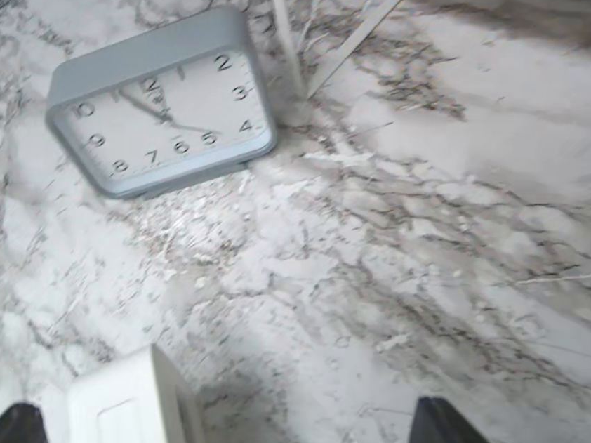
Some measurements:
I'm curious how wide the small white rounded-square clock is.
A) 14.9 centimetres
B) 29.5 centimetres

A)

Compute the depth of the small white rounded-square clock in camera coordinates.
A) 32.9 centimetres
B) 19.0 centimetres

A)

